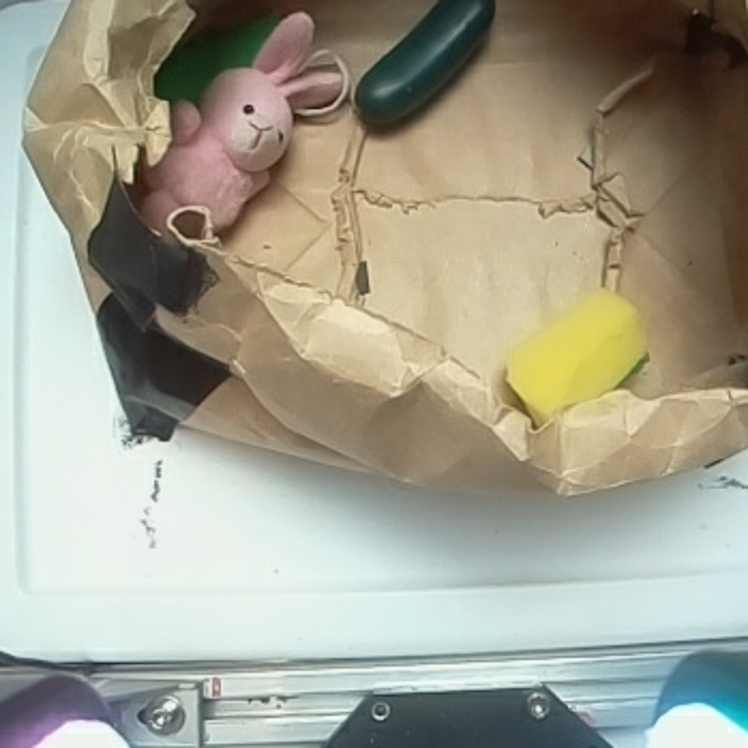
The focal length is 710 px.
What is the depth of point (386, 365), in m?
0.174
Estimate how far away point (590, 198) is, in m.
0.294
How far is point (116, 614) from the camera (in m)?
0.280
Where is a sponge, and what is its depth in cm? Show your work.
Pixel: (577, 352)
Edge pixels: (518, 397), (640, 316)
Size in pixels = √((640 − 518)² + (397 − 316)²) = 146 px
Actual size ≈ 5.4 cm
Depth = focal length × actual size / size in pixels = 710 × 5.4 / 146 = 26.3 cm
